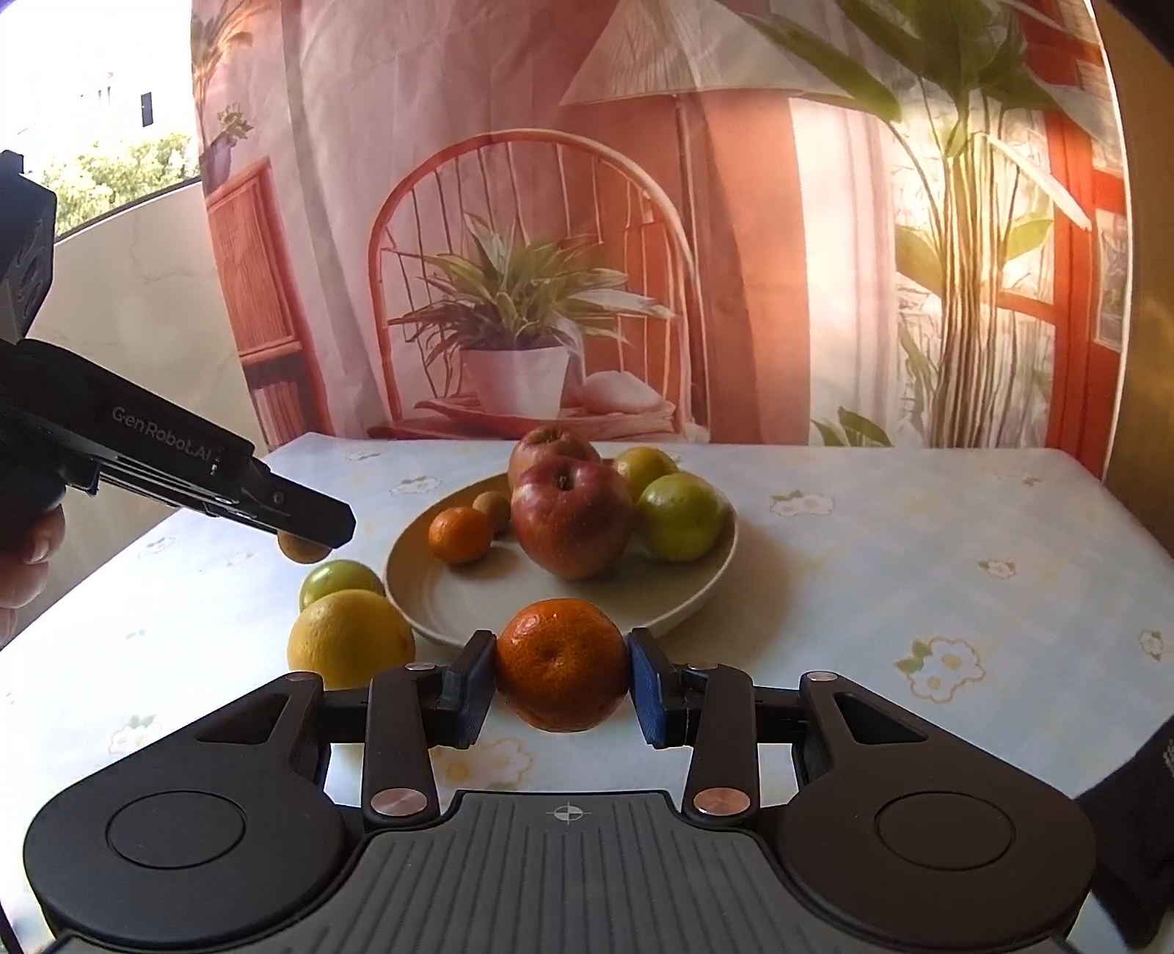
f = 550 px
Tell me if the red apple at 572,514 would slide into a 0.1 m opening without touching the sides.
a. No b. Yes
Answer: b.
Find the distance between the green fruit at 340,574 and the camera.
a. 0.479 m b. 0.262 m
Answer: b.
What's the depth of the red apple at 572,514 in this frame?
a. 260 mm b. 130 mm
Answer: a.
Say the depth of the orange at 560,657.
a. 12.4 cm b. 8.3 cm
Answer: a.
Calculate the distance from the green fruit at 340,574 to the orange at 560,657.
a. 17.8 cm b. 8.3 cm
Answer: a.
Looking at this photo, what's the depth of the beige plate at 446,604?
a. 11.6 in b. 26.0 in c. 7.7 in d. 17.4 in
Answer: a.
